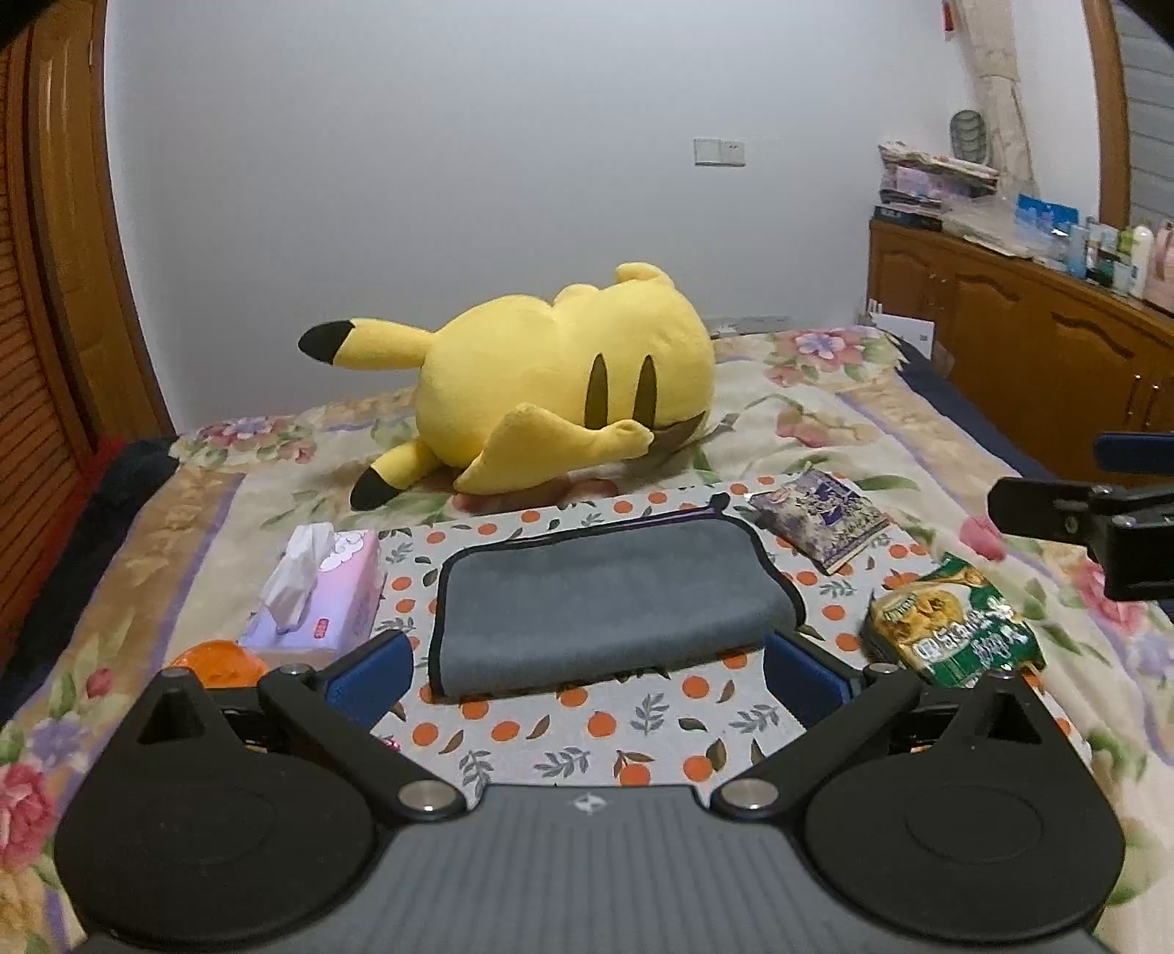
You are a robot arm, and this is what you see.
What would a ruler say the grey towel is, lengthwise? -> 30.8 centimeters
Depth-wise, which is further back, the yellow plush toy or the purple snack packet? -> the yellow plush toy
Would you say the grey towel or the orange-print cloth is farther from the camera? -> the grey towel
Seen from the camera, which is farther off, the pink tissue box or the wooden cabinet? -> the wooden cabinet
